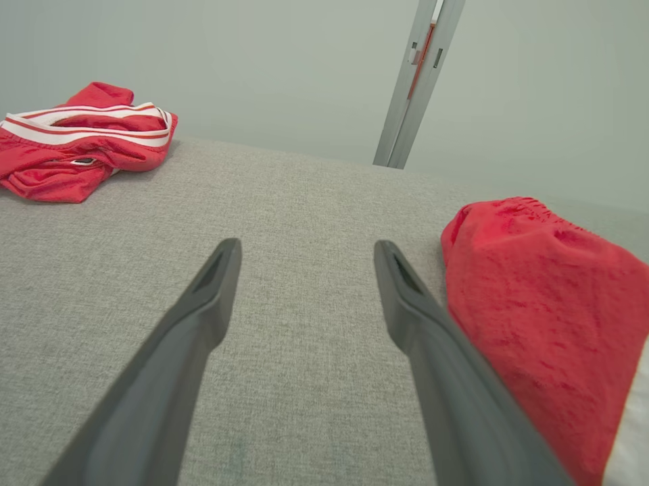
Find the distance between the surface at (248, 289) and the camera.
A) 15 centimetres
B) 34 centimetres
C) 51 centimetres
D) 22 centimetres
D
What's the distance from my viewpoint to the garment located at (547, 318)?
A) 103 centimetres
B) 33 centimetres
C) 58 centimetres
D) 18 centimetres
D
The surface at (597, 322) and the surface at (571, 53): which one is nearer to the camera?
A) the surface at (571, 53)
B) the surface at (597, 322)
B
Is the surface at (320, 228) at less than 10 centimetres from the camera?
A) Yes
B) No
B
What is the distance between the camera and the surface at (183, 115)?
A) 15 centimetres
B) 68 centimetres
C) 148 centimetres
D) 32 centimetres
B
